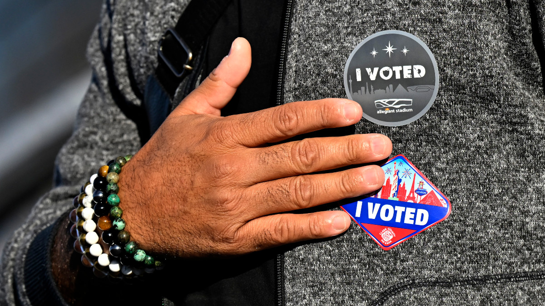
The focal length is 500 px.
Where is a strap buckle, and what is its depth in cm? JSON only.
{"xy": [175, 53], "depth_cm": 36.0}
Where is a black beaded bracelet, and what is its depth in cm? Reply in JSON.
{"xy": [107, 225], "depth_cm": 32.3}
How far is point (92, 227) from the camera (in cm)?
33.3
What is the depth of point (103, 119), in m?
0.463
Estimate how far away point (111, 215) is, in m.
0.322
